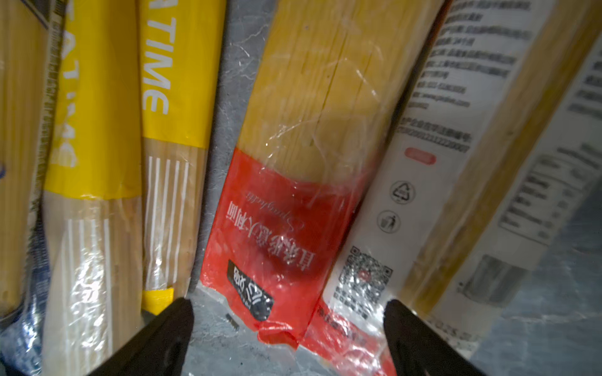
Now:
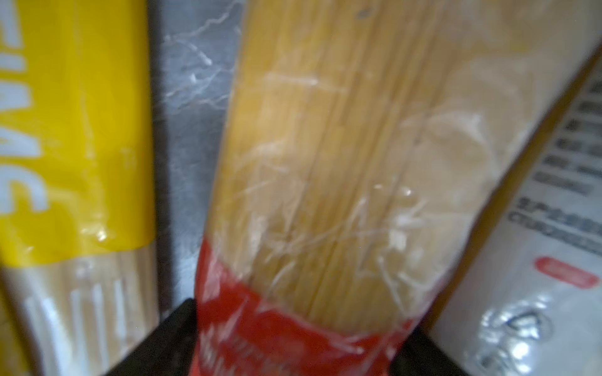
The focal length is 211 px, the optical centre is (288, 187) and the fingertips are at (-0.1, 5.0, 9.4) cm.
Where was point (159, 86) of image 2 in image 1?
[223, 68]
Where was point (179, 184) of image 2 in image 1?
[225, 121]
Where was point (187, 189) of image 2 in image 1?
[229, 125]
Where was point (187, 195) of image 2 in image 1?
[228, 128]
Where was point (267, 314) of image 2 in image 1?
[263, 172]
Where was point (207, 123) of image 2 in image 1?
[244, 87]
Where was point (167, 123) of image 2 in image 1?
[224, 87]
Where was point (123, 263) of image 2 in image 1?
[191, 154]
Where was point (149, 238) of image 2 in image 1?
[205, 146]
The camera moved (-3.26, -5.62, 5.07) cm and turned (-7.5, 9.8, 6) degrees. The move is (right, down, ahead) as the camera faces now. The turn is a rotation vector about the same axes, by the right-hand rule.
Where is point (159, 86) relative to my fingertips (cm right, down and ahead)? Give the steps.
Match in image 1: (223, 68)
Lens distortion: small, but non-square pixels can throw off triangulation
Depth ~ 7.5 cm
Right of the camera ~ -4.6 cm
Down from the camera ~ -3.4 cm
Offset = (right, down, depth) - fingertips = (-4.6, -3.4, 7.5) - (-0.1, 5.0, 9.4) = (-4.5, -8.4, -1.9) cm
Would closing now pinch that exact spot? no
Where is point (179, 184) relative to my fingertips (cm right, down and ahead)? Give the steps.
Match in image 1: (225, 121)
Lens distortion: small
With the camera's turn undone = (225, 121) rotated by (7.5, -9.8, -6) degrees = (169, 93)
Parallax in y = 93 - 184 = -91 px
Pixels from centre = 93 - 187 = -94 px
Depth = (focal length * move down - pixels from centre * move ahead) / parallax = (211 * (-5.62) - (-94) * 5.07) / (-91) = (-1185.82 - (-476.58)) / (-91) = -709.24 / (-91) = 7.8 cm
Right of the camera = (x - centre x) * depth / focal length = (179 - 288) * 7.8 / 211 = -4.0 cm
Down from the camera = (y - centre y) * depth / focal length = (184 - 187) * 7.8 / 211 = -0.1 cm
Offset = (right, down, depth) - fingertips = (-4.0, -0.1, 7.8) - (-0.1, 5.0, 9.4) = (-3.9, -5.1, -1.6) cm
Would closing now pinch that exact spot? no
